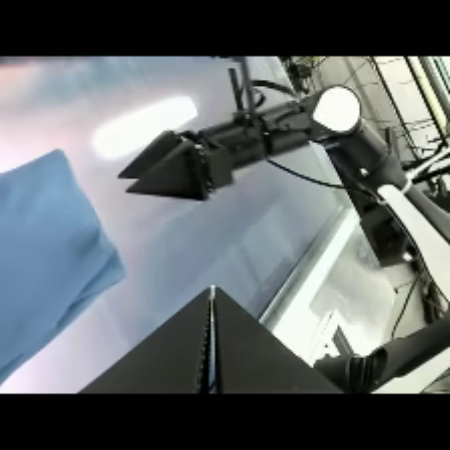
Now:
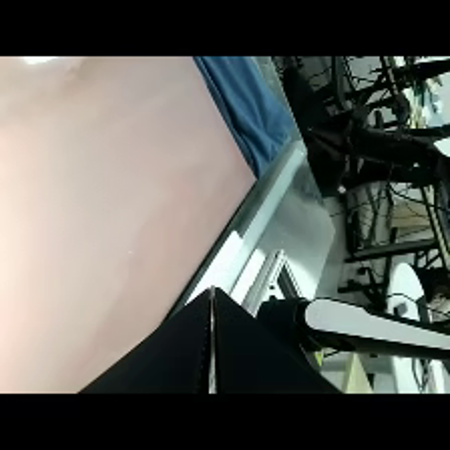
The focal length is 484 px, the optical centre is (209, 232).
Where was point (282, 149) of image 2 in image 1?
[333, 217]
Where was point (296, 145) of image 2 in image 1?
[348, 213]
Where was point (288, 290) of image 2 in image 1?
[344, 348]
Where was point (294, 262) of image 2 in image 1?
[349, 322]
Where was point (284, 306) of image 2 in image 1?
[337, 361]
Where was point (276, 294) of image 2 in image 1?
[331, 352]
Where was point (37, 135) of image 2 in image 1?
[110, 210]
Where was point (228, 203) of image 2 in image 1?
[279, 267]
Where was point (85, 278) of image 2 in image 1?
[148, 329]
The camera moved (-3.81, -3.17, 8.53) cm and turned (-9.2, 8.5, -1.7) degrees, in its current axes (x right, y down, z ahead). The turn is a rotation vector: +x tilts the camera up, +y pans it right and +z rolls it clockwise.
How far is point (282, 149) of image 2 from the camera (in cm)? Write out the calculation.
Match in image 1: (333, 217)
Lens distortion: small
With the camera's turn undone = (333, 217) rotated by (9.2, -8.5, 1.7) degrees = (262, 142)
Disparity in x = 262 - 282 = -20 px
Pixels from centre = 262 - 209 = 53 px
Depth = (focal length * move right - pixels from centre * move ahead) / disparity = (484 * (-3.81) - 53 * 8.53) / (-20) = (-1844.04 - 452.09) / (-20) = -2296.13 / (-20) = 114.8 cm
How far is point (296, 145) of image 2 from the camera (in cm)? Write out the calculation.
Match in image 1: (348, 213)
Lens distortion: small
With the camera's turn undone = (348, 213) rotated by (9.2, -8.5, 1.7) degrees = (276, 139)
Disparity in x = 276 - 296 = -20 px
Pixels from centre = 276 - 209 = 67 px
Depth = (focal length * move right - pixels from centre * move ahead) / disparity = (484 * (-3.81) - 67 * 8.53) / (-20) = (-1844.04 - 571.51) / (-20) = -2415.55 / (-20) = 120.8 cm
